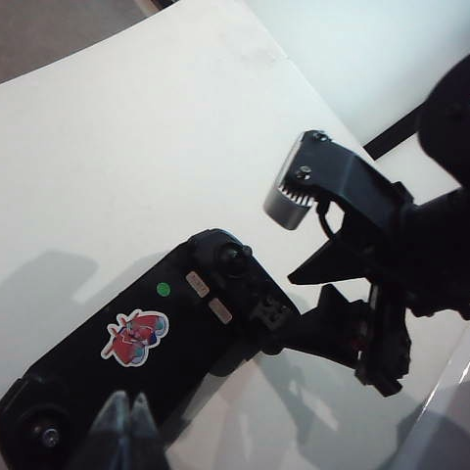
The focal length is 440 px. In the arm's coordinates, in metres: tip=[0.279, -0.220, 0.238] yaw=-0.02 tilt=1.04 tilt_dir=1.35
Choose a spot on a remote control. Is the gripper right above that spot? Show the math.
Remote control: at (174, 334)
Spot straight below the gripper: (45, 451)
Error right in the picture ≈ 0.076 m
Error up in the picture ≈ 0.075 m
Picture right, in the arm's axes = (cos(yaw), sin(yaw)) = (cos(-0.02), sin(-0.02)) = (1.000, -0.020)
Picture up, in the arm's axes = (-sin(yaw), cos(yaw)) = (0.020, 1.000)
Move = error right * picture right + error up * picture up = 0.076 * (1.000, -0.020) + 0.075 * (0.020, 1.000) = (0.077, 0.073) m
Goal = tip + move = (0.279, -0.220) + (0.077, 0.073) = (0.356, -0.147) m
Distance to move = sqrt(0.077^2 + 0.073^2) = 0.106 m
Lined up (within 0.02 m)? 0.106 >= 0.02, so no
